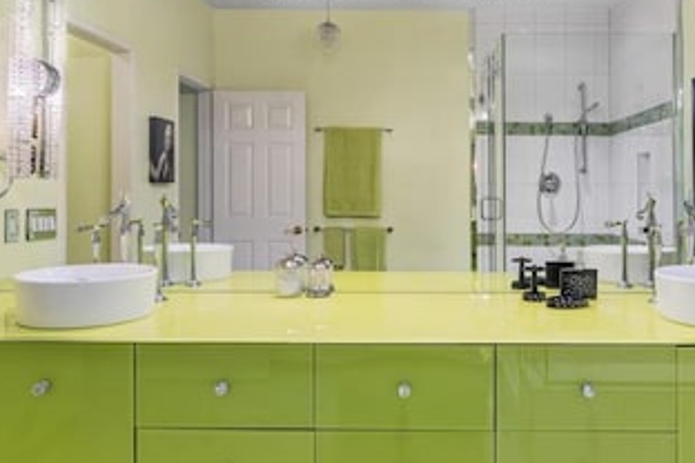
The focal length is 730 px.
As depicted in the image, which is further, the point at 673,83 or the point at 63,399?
the point at 673,83

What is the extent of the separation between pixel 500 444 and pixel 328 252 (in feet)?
2.88

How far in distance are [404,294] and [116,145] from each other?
105cm

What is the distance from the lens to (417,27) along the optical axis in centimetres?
228

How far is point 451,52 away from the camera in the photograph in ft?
7.48

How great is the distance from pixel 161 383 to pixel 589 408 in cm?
104

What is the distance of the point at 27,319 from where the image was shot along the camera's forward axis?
6.52 feet

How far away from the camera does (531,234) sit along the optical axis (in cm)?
231

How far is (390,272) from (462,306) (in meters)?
0.29

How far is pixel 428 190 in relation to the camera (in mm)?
2320

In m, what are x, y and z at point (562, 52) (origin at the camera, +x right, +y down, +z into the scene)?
(0.68, -0.56, 2.23)

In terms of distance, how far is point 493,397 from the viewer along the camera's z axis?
178 cm

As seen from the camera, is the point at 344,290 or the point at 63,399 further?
the point at 344,290

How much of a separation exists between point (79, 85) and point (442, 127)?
1.21 metres

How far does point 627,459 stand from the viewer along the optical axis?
5.76ft

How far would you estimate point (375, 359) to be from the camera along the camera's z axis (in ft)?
5.92

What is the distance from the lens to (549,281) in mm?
2329

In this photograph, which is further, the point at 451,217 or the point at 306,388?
the point at 451,217

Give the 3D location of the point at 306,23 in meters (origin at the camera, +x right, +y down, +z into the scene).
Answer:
(-0.13, -0.67, 2.33)

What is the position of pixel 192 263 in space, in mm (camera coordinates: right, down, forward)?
(-501, 102, 2486)

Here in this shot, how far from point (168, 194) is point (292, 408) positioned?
0.92 metres
